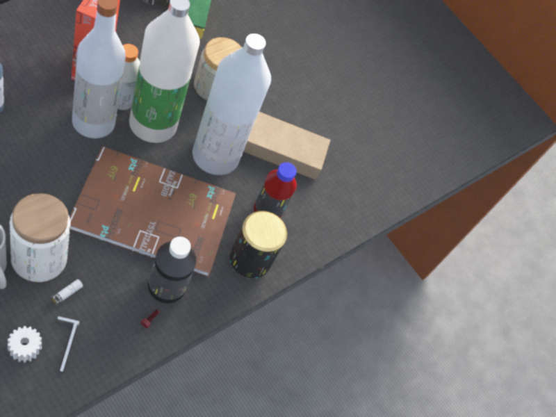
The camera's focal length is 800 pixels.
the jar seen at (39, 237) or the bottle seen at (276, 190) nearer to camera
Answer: The jar
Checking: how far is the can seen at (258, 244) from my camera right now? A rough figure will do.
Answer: ~128 cm
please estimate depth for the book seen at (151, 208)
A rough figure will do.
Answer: ~138 cm
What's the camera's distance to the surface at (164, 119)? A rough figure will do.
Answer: ~141 cm
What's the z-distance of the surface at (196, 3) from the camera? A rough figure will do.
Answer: ~162 cm
